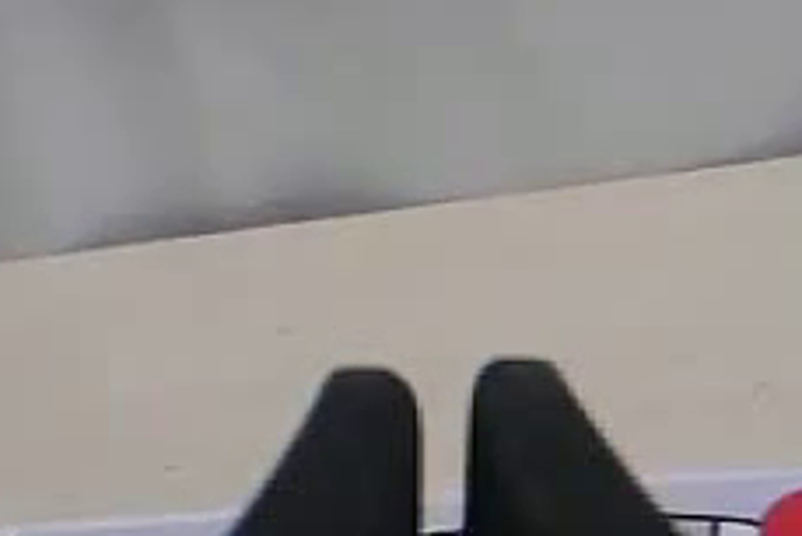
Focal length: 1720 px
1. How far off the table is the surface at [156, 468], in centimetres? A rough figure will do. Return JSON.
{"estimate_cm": 0}
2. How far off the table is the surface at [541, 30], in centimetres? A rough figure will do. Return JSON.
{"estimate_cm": 7}
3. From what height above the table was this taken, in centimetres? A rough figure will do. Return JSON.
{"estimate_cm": 30}
